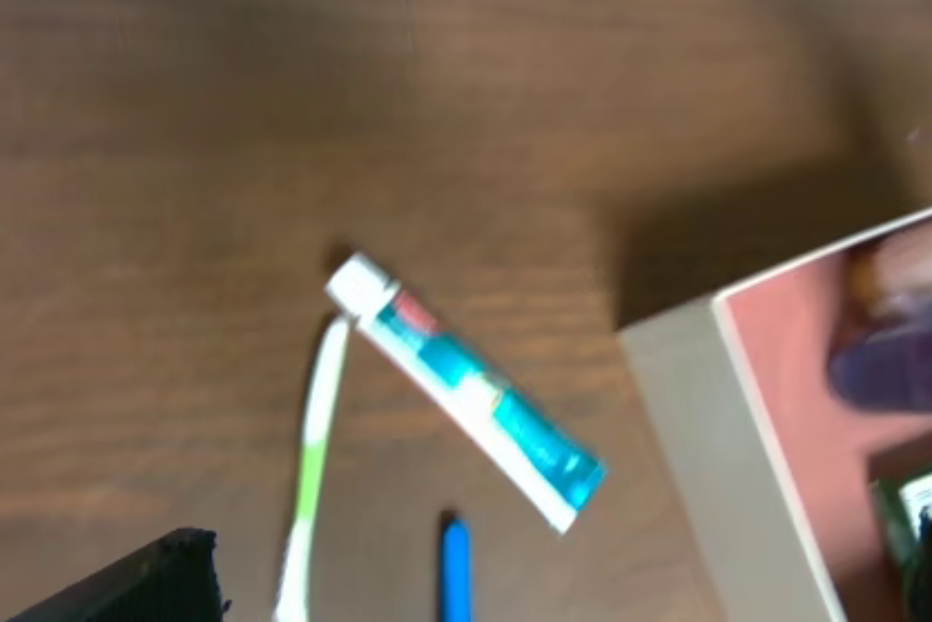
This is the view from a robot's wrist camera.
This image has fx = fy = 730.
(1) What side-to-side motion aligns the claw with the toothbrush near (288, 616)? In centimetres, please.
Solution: left by 9.8
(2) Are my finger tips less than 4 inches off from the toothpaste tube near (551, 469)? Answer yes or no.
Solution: no
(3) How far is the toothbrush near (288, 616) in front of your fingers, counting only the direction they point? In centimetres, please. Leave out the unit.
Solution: 12.2
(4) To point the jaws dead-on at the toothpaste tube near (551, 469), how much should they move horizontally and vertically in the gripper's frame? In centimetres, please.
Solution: right by 0.1; down by 12.6
